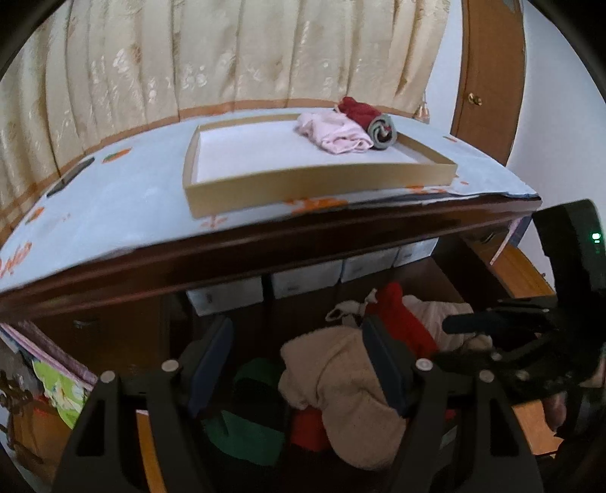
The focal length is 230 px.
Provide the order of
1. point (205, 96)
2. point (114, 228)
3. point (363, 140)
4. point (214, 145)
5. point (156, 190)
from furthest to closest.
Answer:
1. point (205, 96)
2. point (214, 145)
3. point (363, 140)
4. point (156, 190)
5. point (114, 228)

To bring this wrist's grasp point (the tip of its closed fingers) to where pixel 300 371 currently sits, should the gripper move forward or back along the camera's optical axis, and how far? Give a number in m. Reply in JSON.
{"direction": "forward", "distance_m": 0.032}

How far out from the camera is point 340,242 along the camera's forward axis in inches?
7.85

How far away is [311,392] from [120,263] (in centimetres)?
17.6

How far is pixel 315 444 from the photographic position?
14.9 cm

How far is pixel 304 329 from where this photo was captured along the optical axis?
0.270 m

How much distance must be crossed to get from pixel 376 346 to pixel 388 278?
26.2 cm

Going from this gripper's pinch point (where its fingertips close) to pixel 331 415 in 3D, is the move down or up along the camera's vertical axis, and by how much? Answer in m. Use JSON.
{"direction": "down", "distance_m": 0.081}

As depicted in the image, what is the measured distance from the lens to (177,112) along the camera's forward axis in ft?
1.623

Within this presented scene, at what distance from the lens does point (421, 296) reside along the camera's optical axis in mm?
310

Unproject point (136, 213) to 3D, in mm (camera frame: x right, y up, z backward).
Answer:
(-151, 43, -178)

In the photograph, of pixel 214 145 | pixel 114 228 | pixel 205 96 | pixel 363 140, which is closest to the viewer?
pixel 114 228

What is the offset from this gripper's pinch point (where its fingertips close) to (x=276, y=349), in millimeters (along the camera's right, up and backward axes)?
(-22, -69, -120)

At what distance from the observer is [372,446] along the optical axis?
0.383 feet

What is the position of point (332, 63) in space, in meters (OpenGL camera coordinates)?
(0.108, 0.586, -0.503)

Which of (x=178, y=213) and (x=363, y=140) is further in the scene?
(x=363, y=140)

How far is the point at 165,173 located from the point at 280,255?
191 mm

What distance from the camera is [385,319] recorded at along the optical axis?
0.198 m

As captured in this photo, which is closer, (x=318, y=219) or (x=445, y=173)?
(x=318, y=219)

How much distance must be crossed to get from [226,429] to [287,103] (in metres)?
0.747

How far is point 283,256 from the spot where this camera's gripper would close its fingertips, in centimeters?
6.9

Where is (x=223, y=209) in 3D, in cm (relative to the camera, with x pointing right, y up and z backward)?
(-5.6, 3.9, -17.0)

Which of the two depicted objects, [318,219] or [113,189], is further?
[113,189]

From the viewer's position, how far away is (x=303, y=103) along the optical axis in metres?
0.594

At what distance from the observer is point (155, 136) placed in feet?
1.367

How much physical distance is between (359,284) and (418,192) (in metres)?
0.159

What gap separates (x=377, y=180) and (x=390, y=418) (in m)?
0.198
